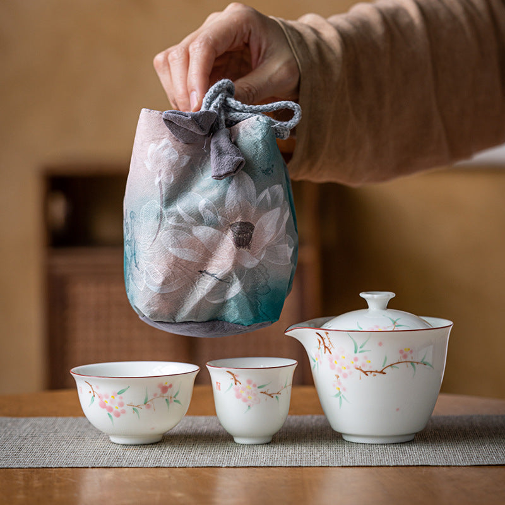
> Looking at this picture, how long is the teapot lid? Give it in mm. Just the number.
71
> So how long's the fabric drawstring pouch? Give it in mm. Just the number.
161
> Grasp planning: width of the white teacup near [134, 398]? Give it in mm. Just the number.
74
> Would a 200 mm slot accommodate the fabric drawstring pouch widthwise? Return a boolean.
True
